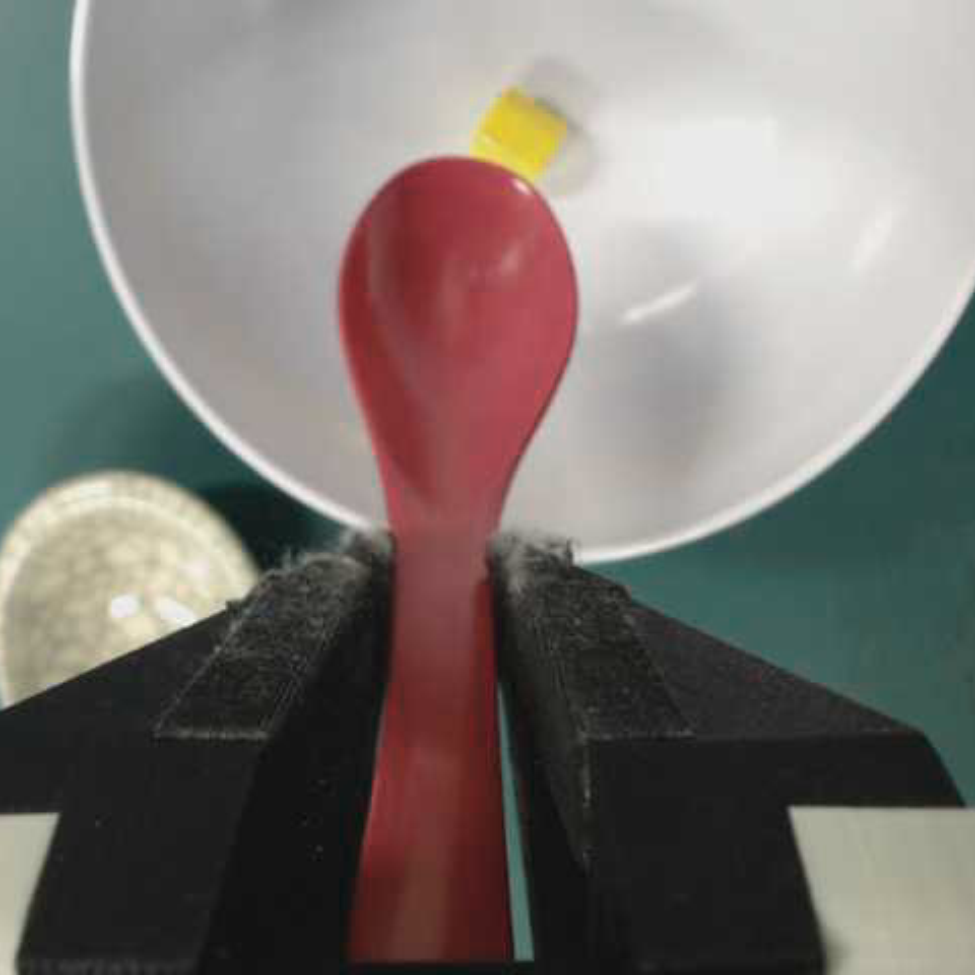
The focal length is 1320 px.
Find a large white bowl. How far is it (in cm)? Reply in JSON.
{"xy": [795, 305], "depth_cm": 24.0}
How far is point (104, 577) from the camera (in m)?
0.299
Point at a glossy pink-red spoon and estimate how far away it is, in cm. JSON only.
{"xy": [453, 366], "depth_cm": 17.2}
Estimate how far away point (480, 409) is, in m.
0.168
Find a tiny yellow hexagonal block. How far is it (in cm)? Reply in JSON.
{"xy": [521, 133], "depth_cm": 25.3}
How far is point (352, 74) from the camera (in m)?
0.255
